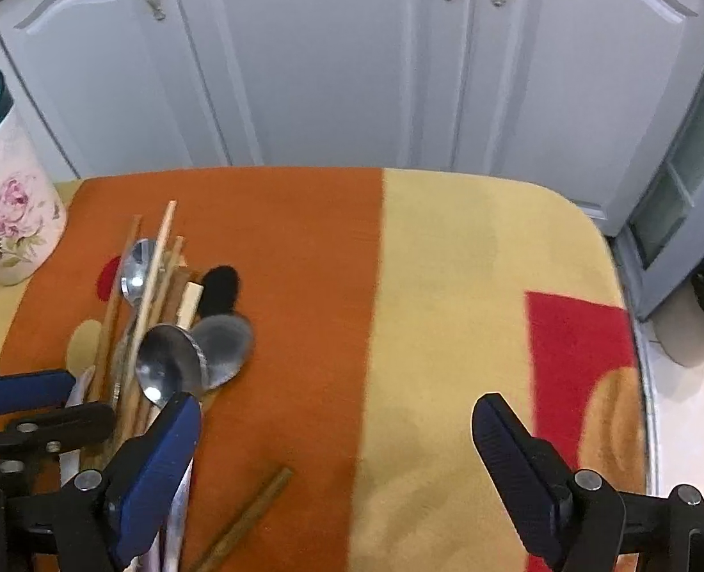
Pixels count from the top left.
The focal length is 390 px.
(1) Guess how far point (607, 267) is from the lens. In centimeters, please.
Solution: 21.5 cm
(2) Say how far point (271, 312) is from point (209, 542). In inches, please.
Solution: 4.8 in
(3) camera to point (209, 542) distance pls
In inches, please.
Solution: 5.6 in
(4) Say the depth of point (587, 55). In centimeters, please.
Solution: 46.1 cm
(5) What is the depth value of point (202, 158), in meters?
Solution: 0.765 m
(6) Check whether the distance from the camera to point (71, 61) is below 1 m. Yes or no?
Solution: yes
